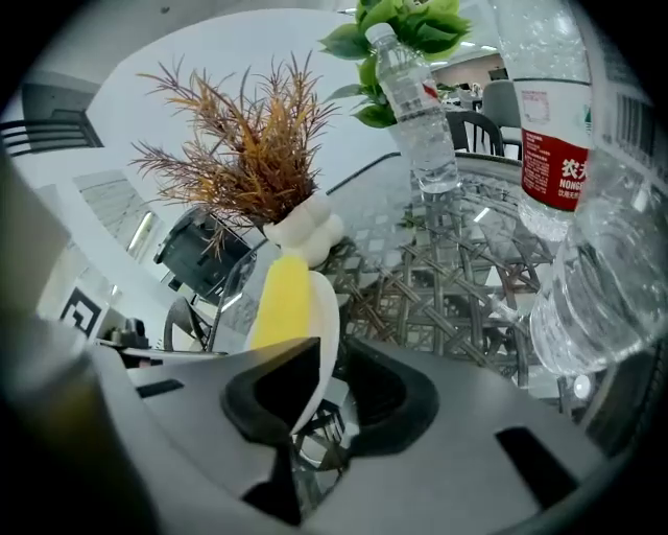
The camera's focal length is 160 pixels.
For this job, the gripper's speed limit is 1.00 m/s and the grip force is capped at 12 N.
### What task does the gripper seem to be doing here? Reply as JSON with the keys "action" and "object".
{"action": "handling or reaching for", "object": "white plate with a yellow item"}

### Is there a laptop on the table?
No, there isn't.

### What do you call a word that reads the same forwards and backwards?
A word that reads the same in both directions is called a palindrome.

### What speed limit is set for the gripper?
The gripper's speed limit is set to 1.00 m/s.

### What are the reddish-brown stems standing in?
The reddish-brown stems are in a rounded white vase.

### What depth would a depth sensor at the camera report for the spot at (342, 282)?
19.4 cm

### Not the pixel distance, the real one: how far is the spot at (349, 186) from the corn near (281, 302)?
38.0 cm

